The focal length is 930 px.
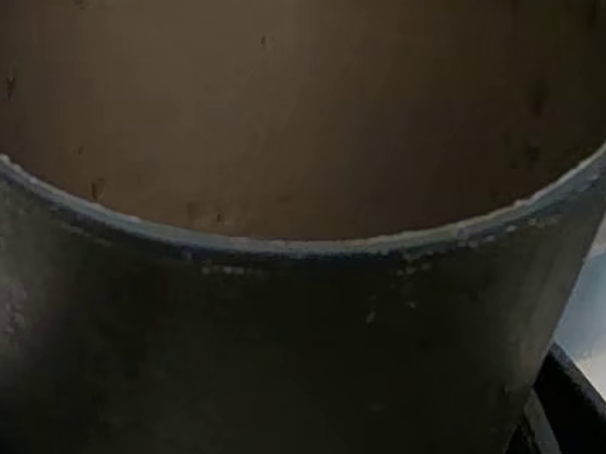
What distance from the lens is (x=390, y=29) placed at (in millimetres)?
137

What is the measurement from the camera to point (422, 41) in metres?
0.135

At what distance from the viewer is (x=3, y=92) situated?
0.390 ft

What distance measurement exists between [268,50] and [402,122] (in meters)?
0.022

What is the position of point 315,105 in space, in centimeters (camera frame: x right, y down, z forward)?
(0.1, -1.8, 14.6)

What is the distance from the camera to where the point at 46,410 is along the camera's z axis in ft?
0.292

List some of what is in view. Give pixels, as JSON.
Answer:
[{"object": "cup", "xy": [271, 295]}]

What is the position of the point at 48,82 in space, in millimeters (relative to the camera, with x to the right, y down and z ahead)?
(-35, -20, 128)

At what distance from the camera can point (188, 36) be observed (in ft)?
0.458

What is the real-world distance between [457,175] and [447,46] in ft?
0.056

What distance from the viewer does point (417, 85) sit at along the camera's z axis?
5.39 inches

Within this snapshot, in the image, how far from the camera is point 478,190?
12.9cm

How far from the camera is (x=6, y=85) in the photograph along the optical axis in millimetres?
119
